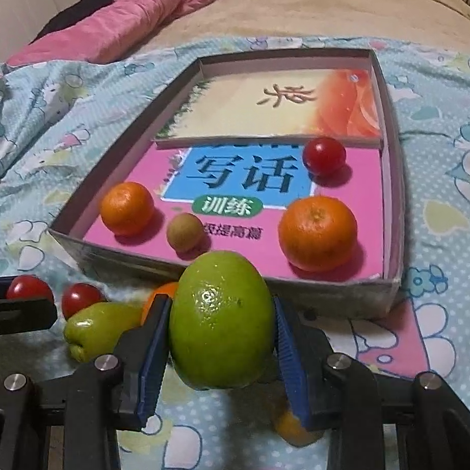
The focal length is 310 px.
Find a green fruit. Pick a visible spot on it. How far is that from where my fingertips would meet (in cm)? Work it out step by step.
Where the fingertips would meet: pixel (227, 307), depth: about 12.9 cm
Green fruit: pixel (223, 314), depth: about 9.9 cm
Forward = object depth - fingertip depth = 9.9 - 12.9 = -3.0 cm
Right of the fingertips: about -0.2 cm
Down from the fingertips: about -0.6 cm
Total distance = sqrt(forward^2 + right^2 + down^2) = sqrt((-3.0)^2 + (-0.2)^2 + (-0.6)^2) = 3.1 cm
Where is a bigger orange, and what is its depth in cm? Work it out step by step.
Location: (316, 229)
Edge pixels: (314, 195), (321, 271)
Size in pixels = sqrt((321 - 314)^2 + (271 - 195)^2) = 76 px
Real size: about 3.8 cm
Distance = focal length * real size / size in pixels = 310 * 3.8 / 76 = 15.5 cm
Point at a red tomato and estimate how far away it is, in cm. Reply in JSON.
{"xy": [324, 155], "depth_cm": 19.8}
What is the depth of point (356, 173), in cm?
20.8
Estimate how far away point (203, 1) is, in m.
0.87
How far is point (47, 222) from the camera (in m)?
0.26
